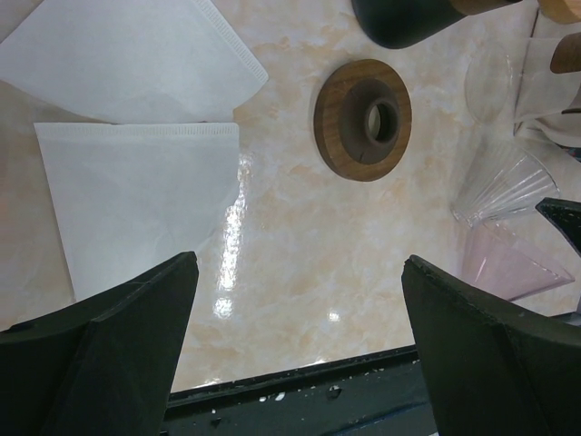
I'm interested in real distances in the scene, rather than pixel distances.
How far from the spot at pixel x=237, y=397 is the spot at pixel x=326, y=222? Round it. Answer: 17 centimeters
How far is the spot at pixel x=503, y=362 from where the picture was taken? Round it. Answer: 7 centimeters
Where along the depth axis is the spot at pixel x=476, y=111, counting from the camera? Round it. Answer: 39 centimeters
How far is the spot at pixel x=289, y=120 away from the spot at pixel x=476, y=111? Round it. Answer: 24 centimeters
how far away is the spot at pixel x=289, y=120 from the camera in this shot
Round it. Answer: 27 centimeters
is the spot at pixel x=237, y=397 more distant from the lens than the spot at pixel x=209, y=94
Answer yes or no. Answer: yes
